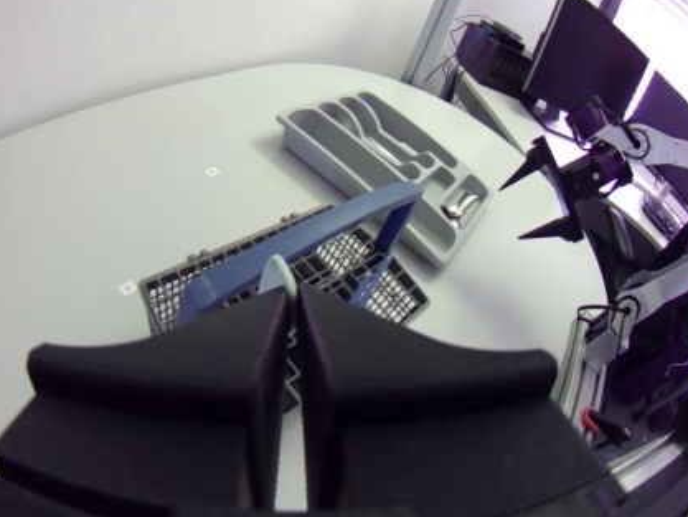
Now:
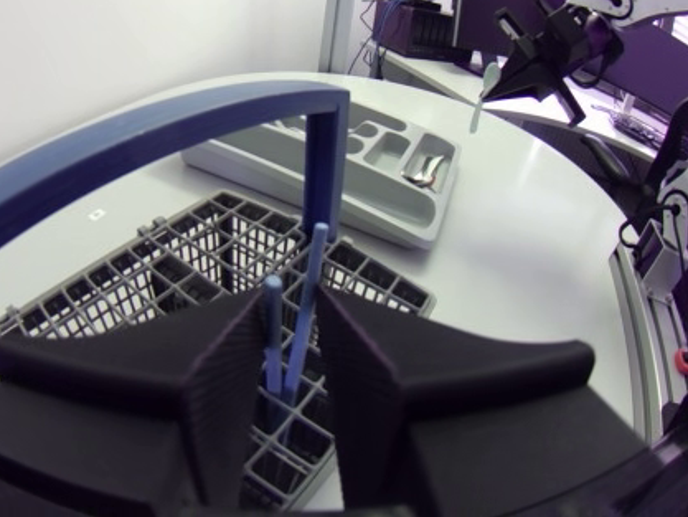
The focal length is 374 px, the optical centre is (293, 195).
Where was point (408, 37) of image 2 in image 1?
[487, 66]
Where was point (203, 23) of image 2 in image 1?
[315, 14]
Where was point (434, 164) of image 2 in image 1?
[468, 201]
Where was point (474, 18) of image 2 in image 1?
[548, 73]
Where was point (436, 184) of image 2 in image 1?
[464, 218]
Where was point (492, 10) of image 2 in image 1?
[568, 69]
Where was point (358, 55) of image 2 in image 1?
[440, 66]
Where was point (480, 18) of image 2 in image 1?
[554, 75]
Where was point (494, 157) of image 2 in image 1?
[518, 208]
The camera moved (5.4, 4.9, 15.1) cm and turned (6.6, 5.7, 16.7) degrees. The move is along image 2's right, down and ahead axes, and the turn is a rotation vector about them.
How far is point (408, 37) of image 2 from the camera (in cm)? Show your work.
Match in image 1: (487, 66)
Lens distortion: too large to triangulate
Estimated depth ~ 125.0 cm
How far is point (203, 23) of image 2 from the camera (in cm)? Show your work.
Match in image 1: (315, 14)
Lens distortion: too large to triangulate
Estimated depth ~ 81.0 cm
